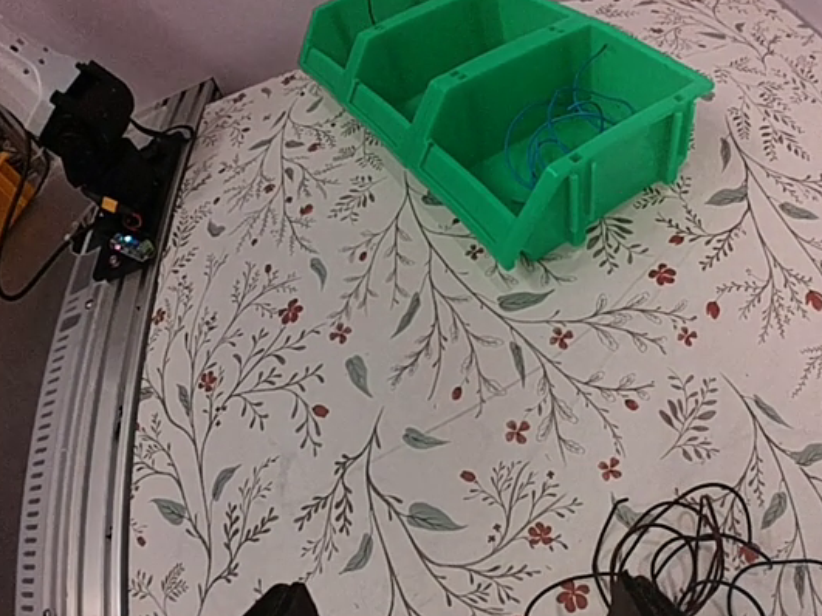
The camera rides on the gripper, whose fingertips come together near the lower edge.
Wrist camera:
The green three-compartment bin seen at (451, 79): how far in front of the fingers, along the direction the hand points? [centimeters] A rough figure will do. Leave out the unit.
31
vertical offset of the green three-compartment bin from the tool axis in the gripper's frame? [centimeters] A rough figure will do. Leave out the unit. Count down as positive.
-11
